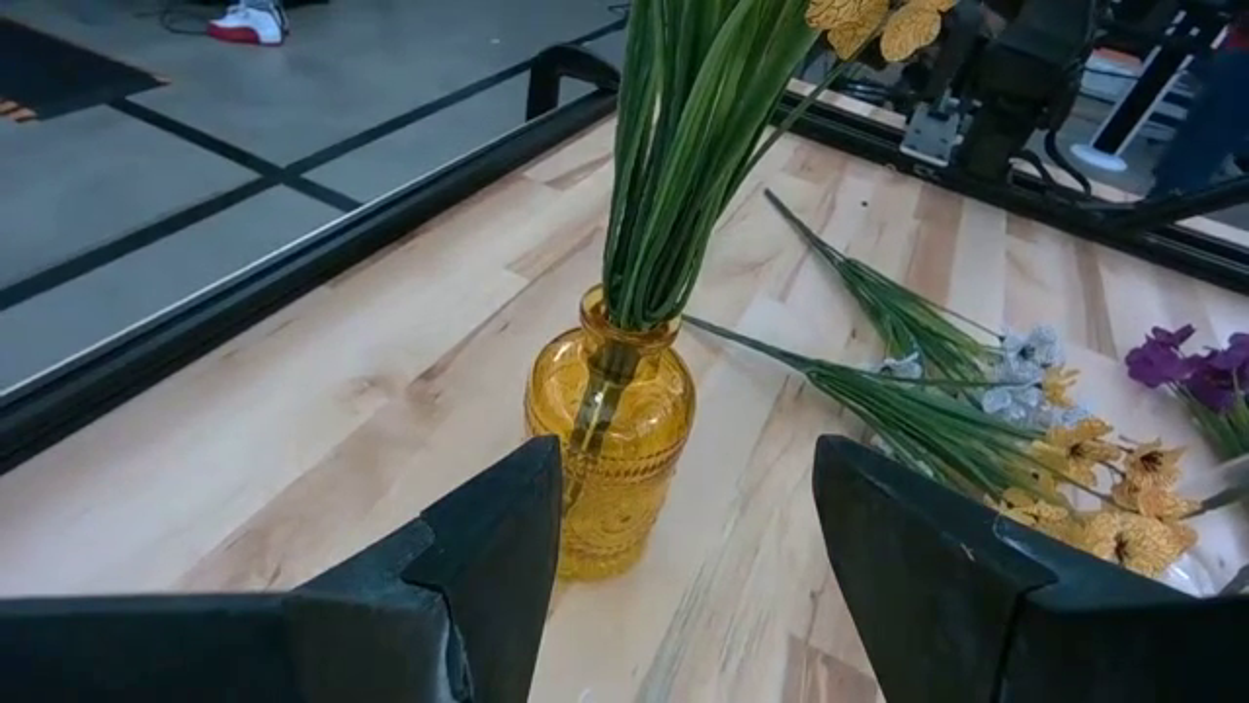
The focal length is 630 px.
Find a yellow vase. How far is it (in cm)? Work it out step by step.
Location: (609, 393)
Edges: (525, 412), (673, 466)
Apparent size = √((673 − 525)² + (466 − 412)²) = 158 px
Physical size ≈ 5.8 cm
Distance = focal length × physical size ÷ apparent size = 630 × 5.8 ÷ 158 = 23.1 cm
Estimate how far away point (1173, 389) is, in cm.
45.8
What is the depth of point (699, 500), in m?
0.315
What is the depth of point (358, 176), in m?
2.058
